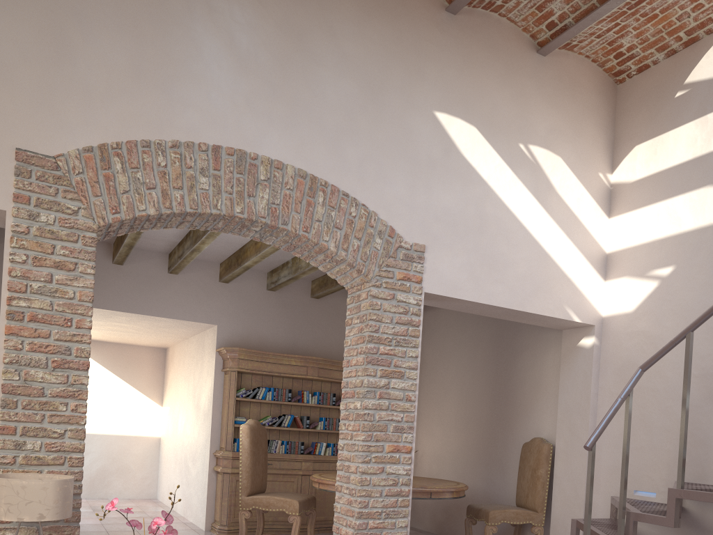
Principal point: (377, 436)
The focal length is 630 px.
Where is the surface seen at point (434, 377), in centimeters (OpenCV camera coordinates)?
(71, -73, 786)

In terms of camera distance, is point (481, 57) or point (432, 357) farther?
point (432, 357)

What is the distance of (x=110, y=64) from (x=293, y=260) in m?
2.89

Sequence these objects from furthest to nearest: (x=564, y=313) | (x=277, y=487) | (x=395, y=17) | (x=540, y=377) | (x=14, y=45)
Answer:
(x=277, y=487)
(x=540, y=377)
(x=564, y=313)
(x=395, y=17)
(x=14, y=45)

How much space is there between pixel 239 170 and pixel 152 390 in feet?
19.6

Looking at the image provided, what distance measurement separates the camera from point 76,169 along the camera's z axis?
3.52 m

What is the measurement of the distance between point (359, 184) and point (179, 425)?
4.90 m

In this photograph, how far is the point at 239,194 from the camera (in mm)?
3963

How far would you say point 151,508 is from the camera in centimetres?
831

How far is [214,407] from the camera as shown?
22.5ft

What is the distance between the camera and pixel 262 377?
7.05 meters

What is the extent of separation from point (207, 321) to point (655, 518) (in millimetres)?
4877

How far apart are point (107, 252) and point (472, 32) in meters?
3.92

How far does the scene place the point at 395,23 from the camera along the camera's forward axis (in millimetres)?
4481

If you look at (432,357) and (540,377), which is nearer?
(540,377)

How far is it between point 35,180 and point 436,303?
9.35ft

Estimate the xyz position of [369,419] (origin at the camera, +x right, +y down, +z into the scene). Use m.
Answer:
(-0.06, -0.12, 4.46)

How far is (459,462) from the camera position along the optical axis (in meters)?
7.32

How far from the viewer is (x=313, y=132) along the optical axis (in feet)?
13.8

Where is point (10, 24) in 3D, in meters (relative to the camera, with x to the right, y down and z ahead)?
(-1.96, -2.19, 3.36)

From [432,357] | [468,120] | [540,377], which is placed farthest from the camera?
[432,357]

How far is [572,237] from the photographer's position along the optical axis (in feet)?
17.6

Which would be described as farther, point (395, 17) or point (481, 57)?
point (481, 57)
